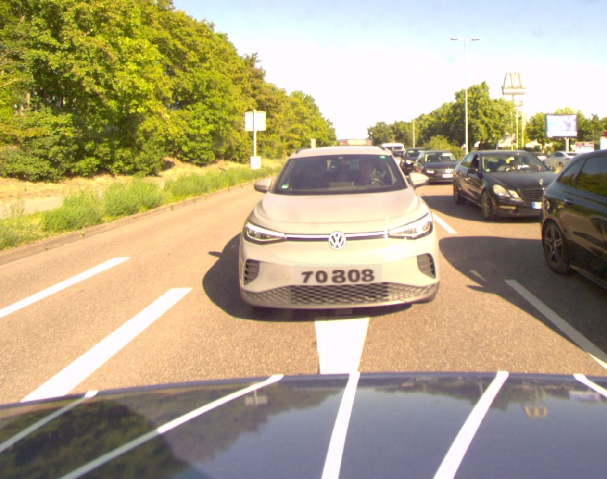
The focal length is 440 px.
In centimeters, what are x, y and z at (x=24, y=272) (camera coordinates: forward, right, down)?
(754, -421, 41)

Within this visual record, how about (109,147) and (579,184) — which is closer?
(579,184)

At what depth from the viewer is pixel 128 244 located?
9300mm

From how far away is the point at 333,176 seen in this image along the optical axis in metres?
5.08

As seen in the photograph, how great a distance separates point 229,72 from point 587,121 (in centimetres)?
5364

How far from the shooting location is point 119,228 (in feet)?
34.9

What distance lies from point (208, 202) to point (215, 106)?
1553cm

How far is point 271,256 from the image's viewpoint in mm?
3878

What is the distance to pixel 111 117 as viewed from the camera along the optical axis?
17.9 metres

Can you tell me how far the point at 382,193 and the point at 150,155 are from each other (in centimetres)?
1858

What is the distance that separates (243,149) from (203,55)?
9386 millimetres

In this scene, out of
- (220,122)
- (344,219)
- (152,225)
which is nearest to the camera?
(344,219)

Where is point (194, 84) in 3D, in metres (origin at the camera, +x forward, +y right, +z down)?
(28.55, -7.09, -10.22)

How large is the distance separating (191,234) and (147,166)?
1301 centimetres

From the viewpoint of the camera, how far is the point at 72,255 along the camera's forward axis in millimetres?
8596

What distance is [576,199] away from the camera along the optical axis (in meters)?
4.44

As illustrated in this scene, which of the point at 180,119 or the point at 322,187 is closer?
the point at 322,187

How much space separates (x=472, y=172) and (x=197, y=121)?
22056mm

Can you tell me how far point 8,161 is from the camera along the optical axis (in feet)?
48.7

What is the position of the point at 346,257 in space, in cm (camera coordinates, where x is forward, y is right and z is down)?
(366, 37, 13)

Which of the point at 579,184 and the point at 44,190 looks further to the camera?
the point at 44,190

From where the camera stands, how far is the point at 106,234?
1017cm

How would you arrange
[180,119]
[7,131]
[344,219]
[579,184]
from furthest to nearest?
[180,119], [7,131], [579,184], [344,219]
